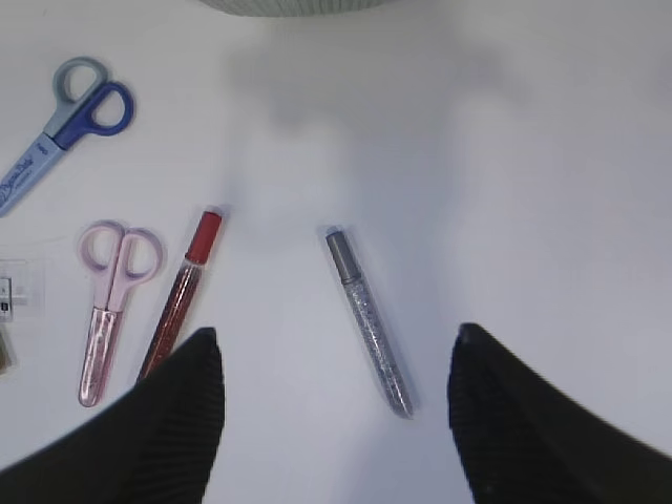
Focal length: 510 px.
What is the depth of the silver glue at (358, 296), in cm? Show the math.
Actual size ≈ 13.0 cm
Edge pixels: (333, 230), (406, 417)
Size in the image = √((406 - 333)² + (417 - 230)²) = 201 px
Distance from the camera = focal length × actual size / size in the image = 510 × 13.0 / 201 = 33.0 cm
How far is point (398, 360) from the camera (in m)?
0.341
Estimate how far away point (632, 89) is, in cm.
32.0
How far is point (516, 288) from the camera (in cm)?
33.4
